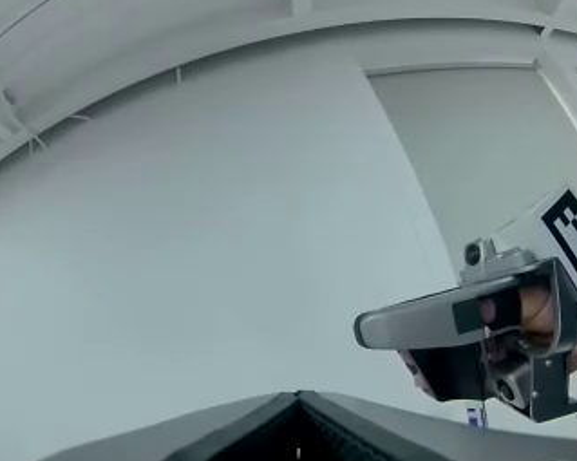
estimated 3D distance, the point at [125, 281] to the point at [154, 335]:
27.7 centimetres.
the point at [154, 335] depth (from camera):
97.2 centimetres.
depth reading for the point at [494, 56]:
140.3 centimetres.
the point at [451, 226] distance to camera:
111.2 centimetres.
distance the point at [94, 261] to the point at [494, 56]:
261.5 centimetres.
camera distance difference the point at [360, 73] vs the point at [340, 257]:
29.3 centimetres.
